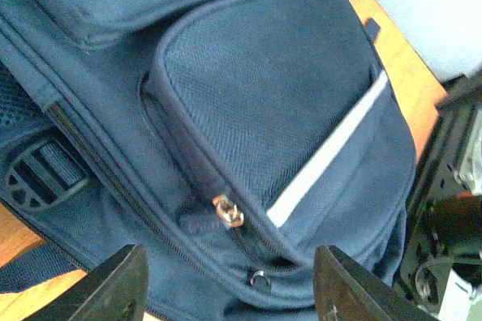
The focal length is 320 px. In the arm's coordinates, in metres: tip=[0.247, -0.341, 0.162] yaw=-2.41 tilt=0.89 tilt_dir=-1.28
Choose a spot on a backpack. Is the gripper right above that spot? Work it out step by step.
Backpack: at (168, 109)
Spot straight below the gripper: (155, 263)
Gap right in the image ≈ -0.010 m, ignoring height (the point only appears right of the landing spot because of the viewpoint)
Gap up in the image ≈ 0.070 m
Image right, in the arm's axes = (cos(yaw), sin(yaw)) = (cos(-2.41), sin(-2.41)) = (-0.744, -0.668)
Image up, in the arm's axes = (-sin(yaw), cos(yaw)) = (0.668, -0.744)
Move = gap right · image right + gap up · image up = -0.010 · (-0.744, -0.668) + 0.070 · (0.668, -0.744) = (0.054, -0.045) m
Target = tip + move = (0.247, -0.341) + (0.054, -0.045) = (0.301, -0.386) m
Length of the move = √(0.054² + (-0.045)²) = 0.070 m
Lined up (within 0.02 m)? 0.070 ≥ 0.02, so no
